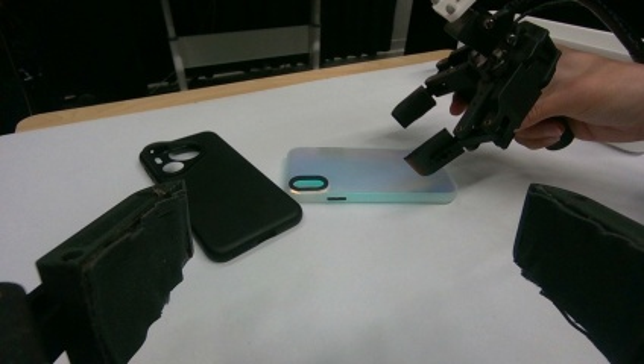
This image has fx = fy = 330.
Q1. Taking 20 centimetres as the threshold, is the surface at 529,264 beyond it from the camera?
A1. no

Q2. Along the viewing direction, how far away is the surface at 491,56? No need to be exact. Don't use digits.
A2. twenty-four centimetres

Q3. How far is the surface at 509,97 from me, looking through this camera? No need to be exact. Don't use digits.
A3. twenty-two centimetres

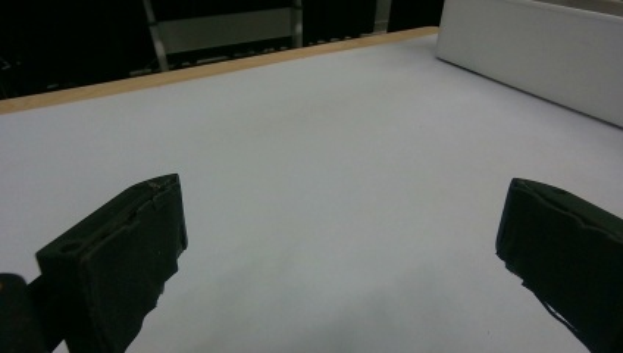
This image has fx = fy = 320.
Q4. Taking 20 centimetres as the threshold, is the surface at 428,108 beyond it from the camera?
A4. yes

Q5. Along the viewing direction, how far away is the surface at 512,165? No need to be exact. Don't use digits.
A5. twenty-seven centimetres

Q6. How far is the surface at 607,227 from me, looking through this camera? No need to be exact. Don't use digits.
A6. six centimetres

